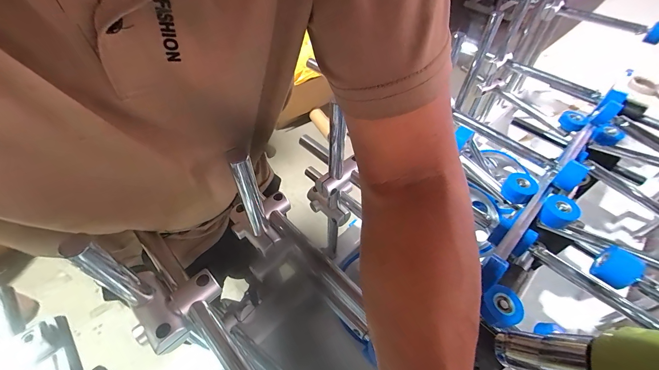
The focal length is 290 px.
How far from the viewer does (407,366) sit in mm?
189

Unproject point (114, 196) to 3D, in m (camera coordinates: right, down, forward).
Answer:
(-0.174, 0.009, 0.234)

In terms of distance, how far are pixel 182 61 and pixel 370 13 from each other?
10.5cm

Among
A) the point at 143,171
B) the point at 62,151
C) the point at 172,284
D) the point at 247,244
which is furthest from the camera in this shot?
the point at 247,244

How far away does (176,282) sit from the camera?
31.3 centimetres

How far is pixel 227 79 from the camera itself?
0.606ft

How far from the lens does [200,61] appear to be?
16.5 centimetres

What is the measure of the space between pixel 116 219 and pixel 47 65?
0.532ft

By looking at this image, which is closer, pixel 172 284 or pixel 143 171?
pixel 143 171

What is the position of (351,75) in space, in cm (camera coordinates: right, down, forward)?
(1.3, -6.4, 16.9)

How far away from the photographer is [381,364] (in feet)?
0.691

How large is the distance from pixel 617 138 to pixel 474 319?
0.684 meters

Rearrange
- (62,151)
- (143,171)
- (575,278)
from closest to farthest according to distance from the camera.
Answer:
(62,151), (143,171), (575,278)

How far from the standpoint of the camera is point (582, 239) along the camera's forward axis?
49.1 centimetres

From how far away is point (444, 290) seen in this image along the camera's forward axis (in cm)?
18.7

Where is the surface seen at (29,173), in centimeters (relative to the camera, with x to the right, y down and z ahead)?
(-17.6, -0.7, 16.9)

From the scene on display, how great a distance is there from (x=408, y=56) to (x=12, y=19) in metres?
0.182

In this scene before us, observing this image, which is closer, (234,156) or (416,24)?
(416,24)

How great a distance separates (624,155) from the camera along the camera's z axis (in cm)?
62.9

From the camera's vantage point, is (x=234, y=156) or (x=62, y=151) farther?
(x=234, y=156)

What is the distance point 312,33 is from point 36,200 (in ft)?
0.686

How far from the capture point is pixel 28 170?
0.549 feet

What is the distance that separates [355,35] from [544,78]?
0.756 meters
